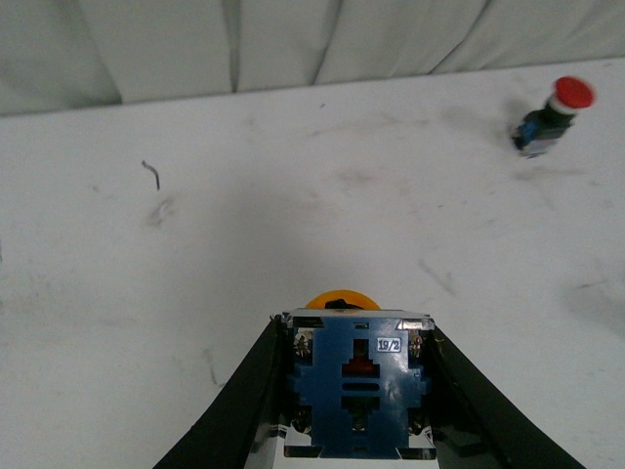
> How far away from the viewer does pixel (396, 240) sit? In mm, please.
341 millimeters
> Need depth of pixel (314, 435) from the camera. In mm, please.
82 millimeters
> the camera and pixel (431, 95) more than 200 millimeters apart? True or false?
True
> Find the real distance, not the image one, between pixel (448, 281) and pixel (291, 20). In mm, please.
255 millimeters
